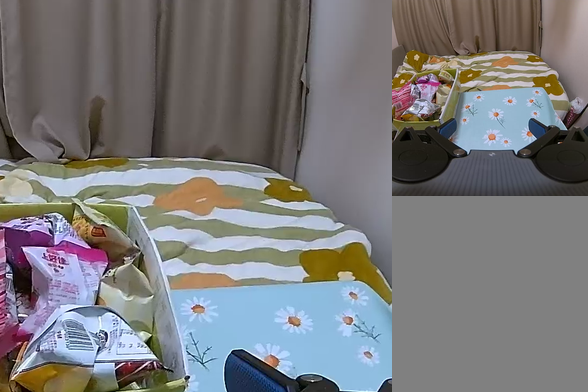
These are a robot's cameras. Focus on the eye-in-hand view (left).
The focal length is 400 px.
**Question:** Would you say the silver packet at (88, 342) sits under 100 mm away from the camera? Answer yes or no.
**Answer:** No.

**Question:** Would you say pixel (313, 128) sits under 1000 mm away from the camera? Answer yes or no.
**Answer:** No.

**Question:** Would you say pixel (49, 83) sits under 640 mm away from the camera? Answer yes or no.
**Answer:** No.

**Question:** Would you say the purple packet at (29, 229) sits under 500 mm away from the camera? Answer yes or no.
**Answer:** Yes.

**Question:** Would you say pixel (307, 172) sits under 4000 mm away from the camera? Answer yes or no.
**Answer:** Yes.

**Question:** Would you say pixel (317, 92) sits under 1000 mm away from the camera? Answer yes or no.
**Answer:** No.

